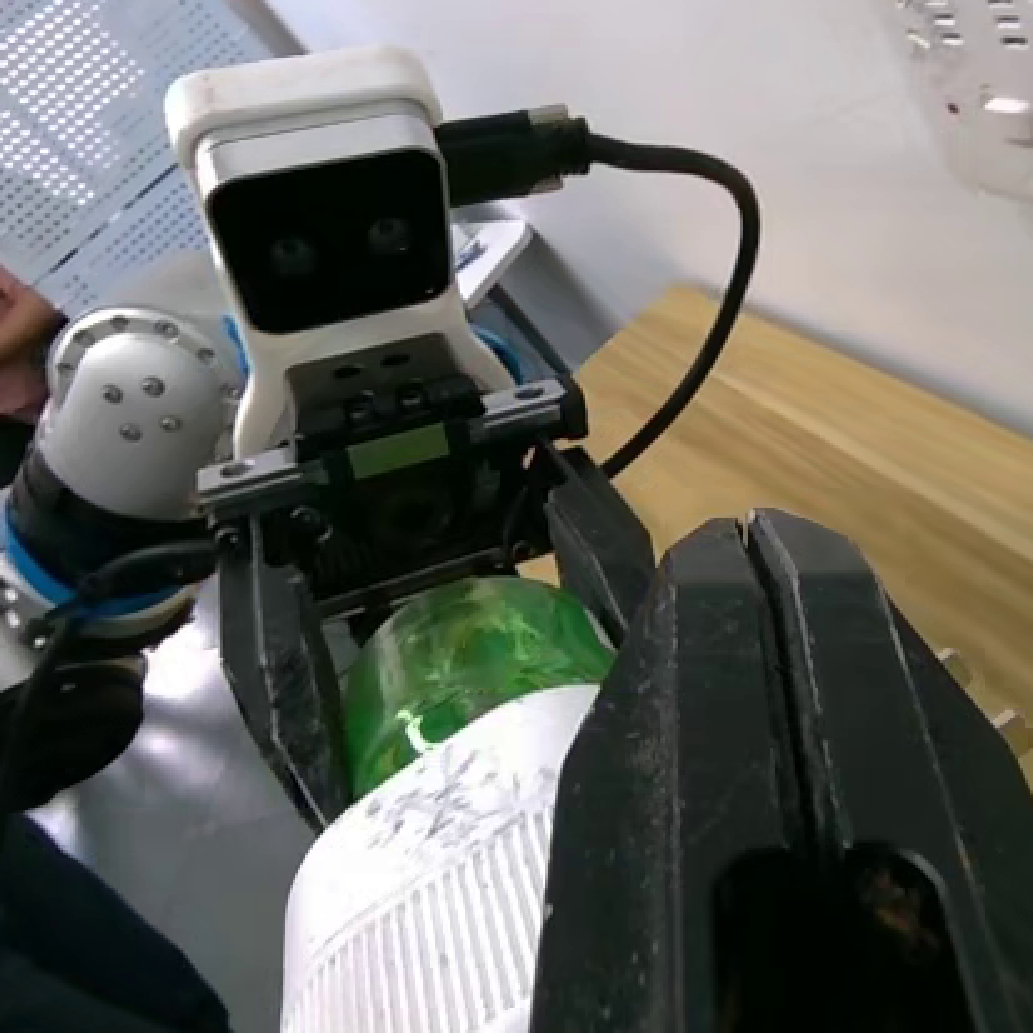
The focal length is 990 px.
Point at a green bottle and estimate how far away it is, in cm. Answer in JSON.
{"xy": [483, 641], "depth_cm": 15.3}
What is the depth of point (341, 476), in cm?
18.8
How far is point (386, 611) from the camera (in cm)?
19.1
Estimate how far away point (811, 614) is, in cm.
7.5
